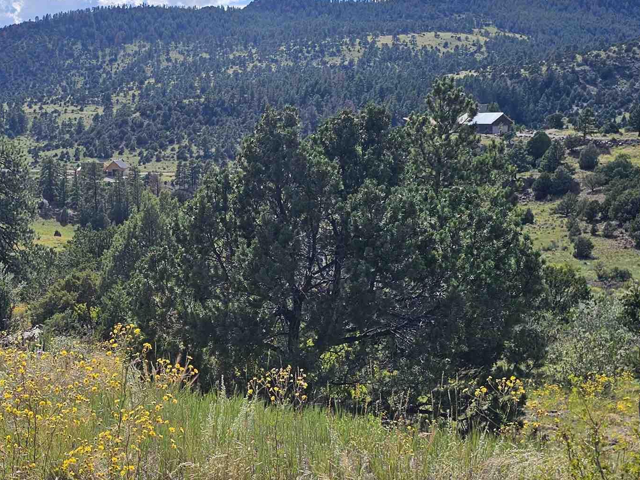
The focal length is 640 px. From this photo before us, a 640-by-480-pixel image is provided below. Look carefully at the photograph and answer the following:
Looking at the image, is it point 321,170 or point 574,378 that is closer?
point 574,378

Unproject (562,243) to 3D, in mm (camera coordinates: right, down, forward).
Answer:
(19832, 596, 62150)

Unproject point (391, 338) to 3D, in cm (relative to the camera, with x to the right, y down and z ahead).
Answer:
(140, 219, 1460)

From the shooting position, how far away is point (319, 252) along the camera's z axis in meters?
14.9

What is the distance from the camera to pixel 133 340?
8008mm

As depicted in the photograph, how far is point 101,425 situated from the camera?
4.85 m

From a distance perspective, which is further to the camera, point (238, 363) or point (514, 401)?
point (238, 363)

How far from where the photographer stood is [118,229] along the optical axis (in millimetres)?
46020

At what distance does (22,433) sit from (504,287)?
12155mm

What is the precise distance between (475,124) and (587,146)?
222 ft

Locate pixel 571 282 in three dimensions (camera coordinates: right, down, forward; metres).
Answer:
(13.07, 2.52, 39.35)

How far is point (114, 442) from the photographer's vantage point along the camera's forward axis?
4092 mm

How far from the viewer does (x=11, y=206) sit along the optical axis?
117ft

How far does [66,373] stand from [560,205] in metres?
69.0

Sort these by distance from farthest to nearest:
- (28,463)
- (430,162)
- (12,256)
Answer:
(12,256) > (430,162) > (28,463)

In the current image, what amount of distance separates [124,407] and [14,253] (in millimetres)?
34727

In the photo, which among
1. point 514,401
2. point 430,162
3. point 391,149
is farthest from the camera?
point 430,162

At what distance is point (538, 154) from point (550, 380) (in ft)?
249

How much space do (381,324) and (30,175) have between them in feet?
117

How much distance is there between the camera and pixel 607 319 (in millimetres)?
32217

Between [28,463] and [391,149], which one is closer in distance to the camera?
[28,463]

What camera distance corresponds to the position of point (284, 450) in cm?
490

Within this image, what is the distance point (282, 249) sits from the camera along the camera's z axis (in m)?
14.0
